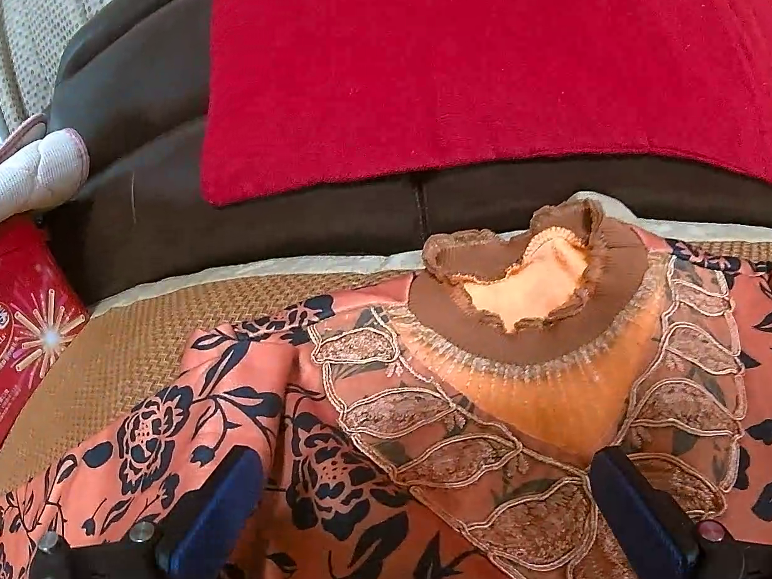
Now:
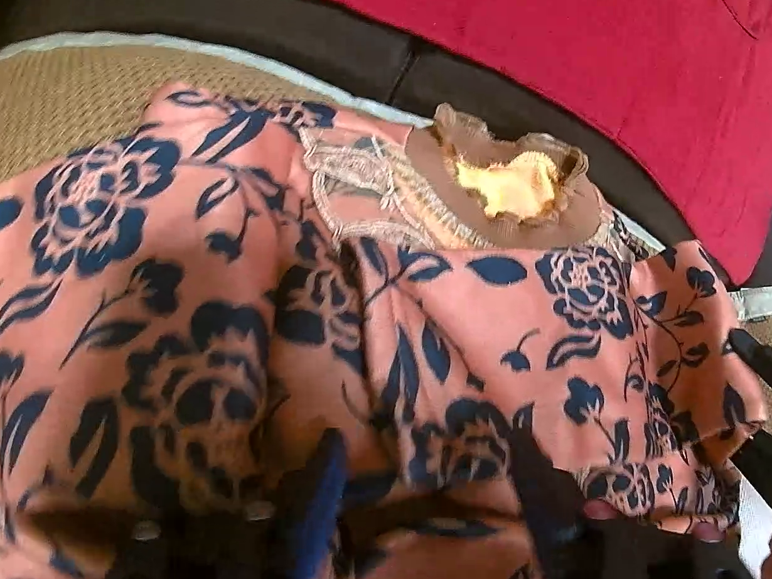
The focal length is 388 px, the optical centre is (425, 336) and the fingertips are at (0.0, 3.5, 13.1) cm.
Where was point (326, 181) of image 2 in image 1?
[331, 369]
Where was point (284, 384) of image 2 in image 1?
[288, 565]
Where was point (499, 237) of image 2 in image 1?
[522, 353]
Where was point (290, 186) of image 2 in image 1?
[300, 387]
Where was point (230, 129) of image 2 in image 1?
[220, 364]
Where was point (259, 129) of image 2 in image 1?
[243, 353]
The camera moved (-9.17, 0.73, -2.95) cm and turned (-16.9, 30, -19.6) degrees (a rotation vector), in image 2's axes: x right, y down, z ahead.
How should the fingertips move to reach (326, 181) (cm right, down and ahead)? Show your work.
Match in image 1: (331, 369)
Lens distortion: small
Corrected for the turn = (331, 369) rotated by (16.9, -30, 19.6) degrees = (64, 151)
Parallax in x = 64 − 326 = -262 px
Pixels from centre = 64 − 425 = -361 px
Depth = (focal length × move right − pixels from centre × move ahead) / parallax = (388 × (-9.17) − (-361) × (-2.95)) / (-262) = (-3557.96 − 1064.95) / (-262) = -4622.91 / (-262) = 17.6 cm
Right of the camera ≈ -4.9 cm
Down from the camera ≈ -7.7 cm
From the fingertips = (right, down, depth) − fingertips = (-4.9, -7.7, 17.6) − (0.0, 3.5, 13.1) = (-4.9, -11.2, 4.5) cm
Would closing now pinch that exact spot? no
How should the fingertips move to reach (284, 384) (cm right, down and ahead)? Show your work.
Match in image 1: (288, 565)
Lens distortion: too large to triangulate
Depth by eye ≈ 12.4 cm
Right of the camera ≈ -4.8 cm
Down from the camera ≈ 1.6 cm
From the fingertips = (right, down, depth) − fingertips = (-4.8, 1.6, 12.4) − (0.0, 3.5, 13.1) = (-4.8, -1.9, -0.7) cm
Would closing now pinch that exact spot? no
